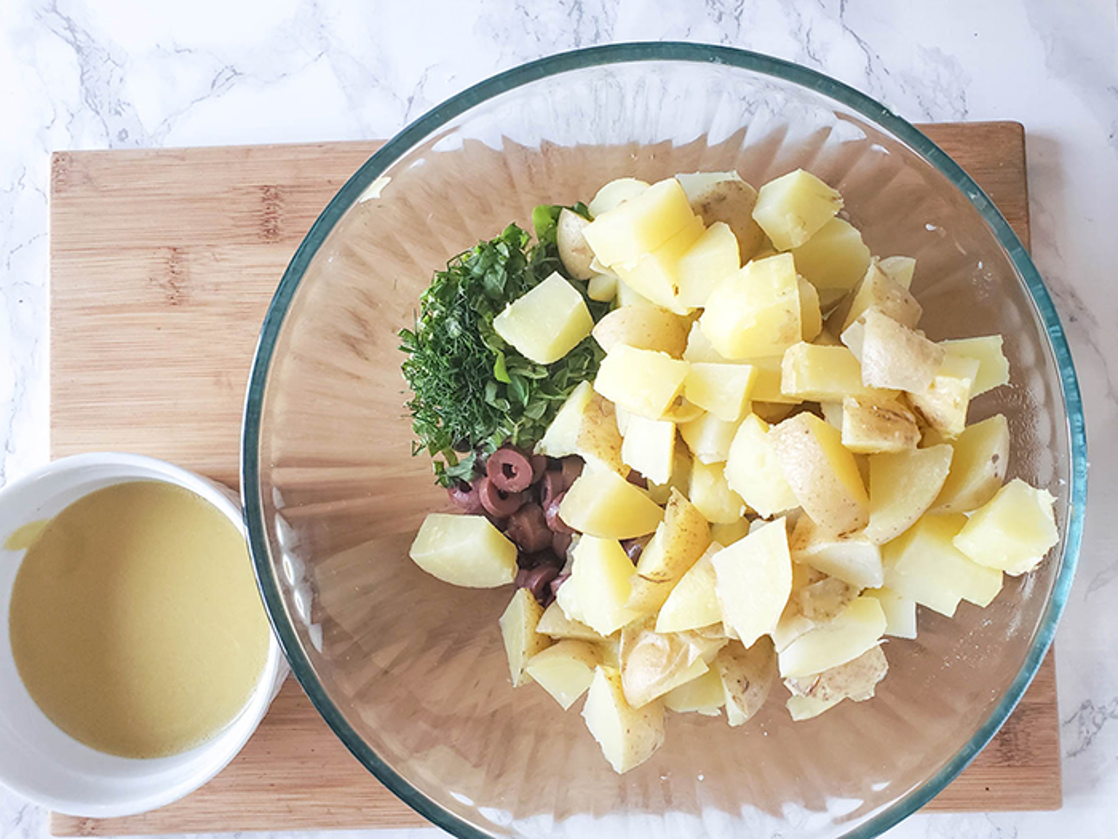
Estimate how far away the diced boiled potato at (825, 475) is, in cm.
32.9
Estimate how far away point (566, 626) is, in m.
0.381
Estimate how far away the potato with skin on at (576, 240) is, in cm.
38.3
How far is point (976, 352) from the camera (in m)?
0.356
